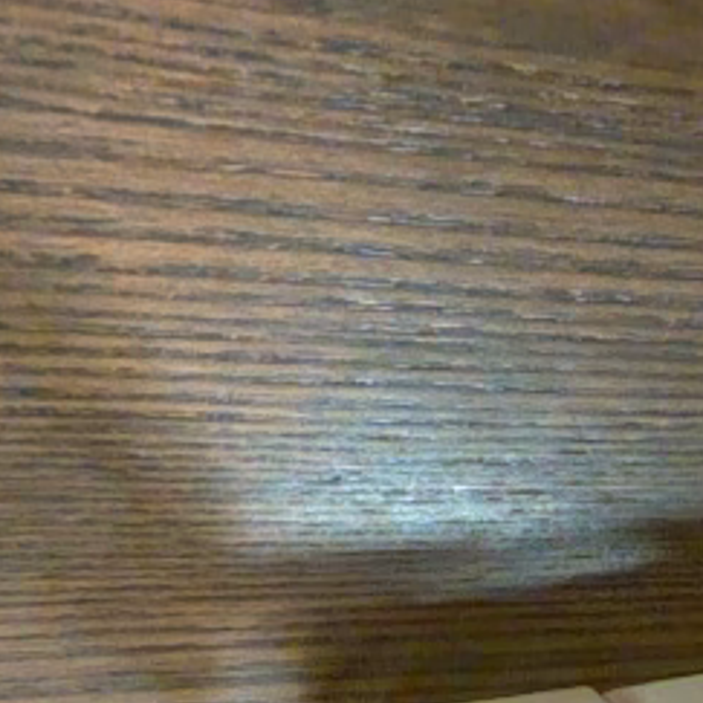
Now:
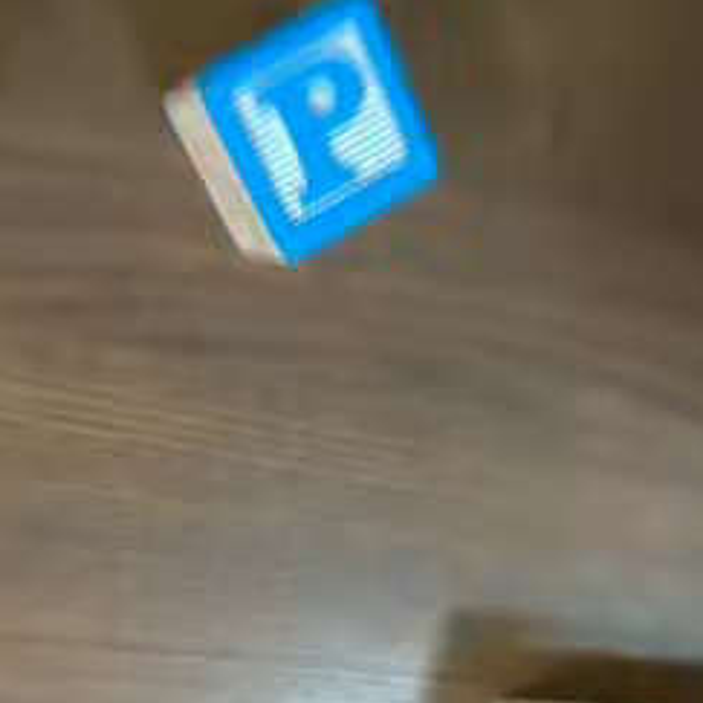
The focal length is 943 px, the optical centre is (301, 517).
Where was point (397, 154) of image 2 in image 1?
out of view
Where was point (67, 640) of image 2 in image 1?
out of view
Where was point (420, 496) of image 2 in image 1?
[45, 274]
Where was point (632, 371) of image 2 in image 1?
out of view
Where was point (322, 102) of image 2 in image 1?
out of view
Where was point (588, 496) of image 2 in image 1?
[521, 229]
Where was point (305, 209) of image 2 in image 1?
out of view
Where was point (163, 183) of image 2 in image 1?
out of view
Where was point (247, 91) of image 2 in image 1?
out of view
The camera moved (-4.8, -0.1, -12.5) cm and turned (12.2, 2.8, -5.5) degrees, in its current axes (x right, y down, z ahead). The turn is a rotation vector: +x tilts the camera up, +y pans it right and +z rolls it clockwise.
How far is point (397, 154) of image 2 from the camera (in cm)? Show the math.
In image 1: out of view, so can't triangulate
Depth by eye ≈ 14.7 cm
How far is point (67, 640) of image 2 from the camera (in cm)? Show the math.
In image 1: out of view, so can't triangulate
Depth by eye ≈ 18.9 cm
